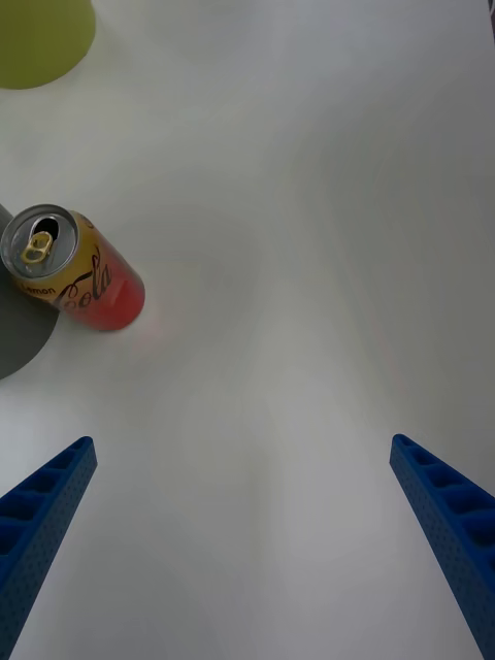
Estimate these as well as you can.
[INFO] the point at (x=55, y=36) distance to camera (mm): 417
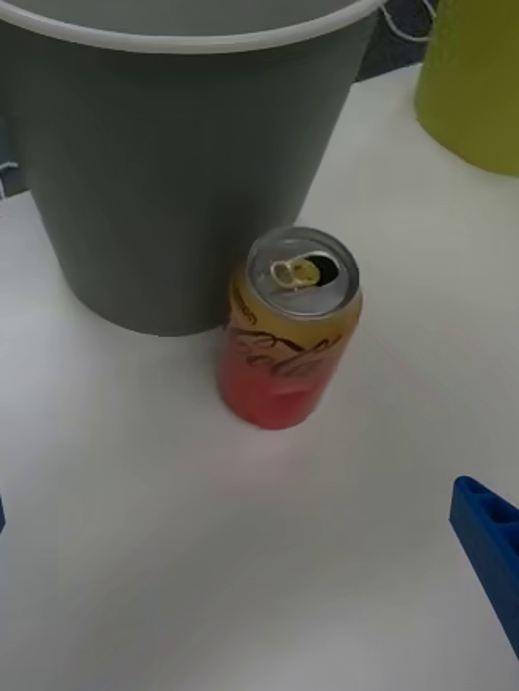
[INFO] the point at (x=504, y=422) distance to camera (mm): 401
